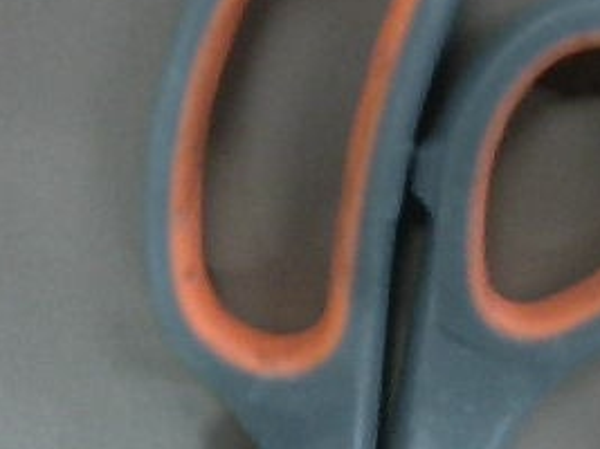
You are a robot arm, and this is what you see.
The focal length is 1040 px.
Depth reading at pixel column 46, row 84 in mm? 144 mm
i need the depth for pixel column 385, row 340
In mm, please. 147 mm
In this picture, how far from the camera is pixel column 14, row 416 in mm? 156 mm
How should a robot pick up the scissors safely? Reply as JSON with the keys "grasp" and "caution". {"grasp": "hold them firmly by the handles", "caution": "keep the blades shut and pointed away from people"}
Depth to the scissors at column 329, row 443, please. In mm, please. 145 mm
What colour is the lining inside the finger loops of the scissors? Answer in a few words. Orange
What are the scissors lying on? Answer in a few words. A plain grey surface
